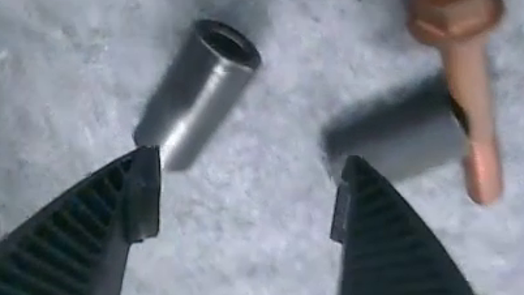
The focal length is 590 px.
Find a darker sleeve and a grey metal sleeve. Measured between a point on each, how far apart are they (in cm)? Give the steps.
Darker sleeve: pixel (403, 132), depth ≈ 14.6 cm
Grey metal sleeve: pixel (198, 93), depth ≈ 13.4 cm
Difference across the image ≈ 5.2 cm
Depth difference = 14.6 − 13.4 = 1.2 cm
Distance = √(difference across the image² + depth difference²) = √(5.2² + 1.2²) = 5.3 cm
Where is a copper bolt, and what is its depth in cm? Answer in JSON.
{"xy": [465, 65], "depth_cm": 13.9}
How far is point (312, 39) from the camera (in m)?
0.146
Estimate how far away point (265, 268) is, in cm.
18.8
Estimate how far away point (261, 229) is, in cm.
17.9
